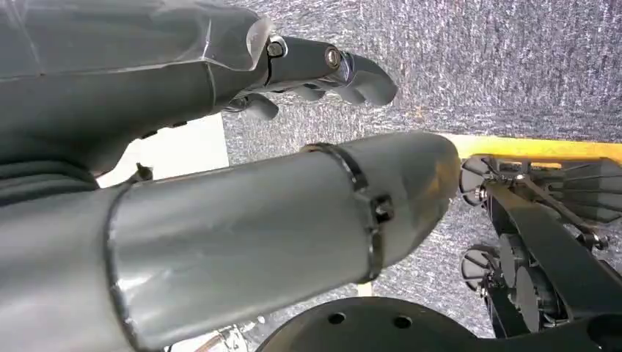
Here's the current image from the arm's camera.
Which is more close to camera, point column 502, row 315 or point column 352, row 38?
Point column 502, row 315 is the nearer one.
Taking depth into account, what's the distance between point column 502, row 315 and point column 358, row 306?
~0.410 m
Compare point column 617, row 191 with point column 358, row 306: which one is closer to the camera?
Point column 358, row 306 is closer.
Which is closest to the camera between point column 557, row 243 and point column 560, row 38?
Point column 557, row 243 is closest.
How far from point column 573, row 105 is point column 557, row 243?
Around 0.260 m.
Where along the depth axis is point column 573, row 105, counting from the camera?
Its depth is about 0.428 m.
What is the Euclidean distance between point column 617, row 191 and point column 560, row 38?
Straight line: 0.214 m.
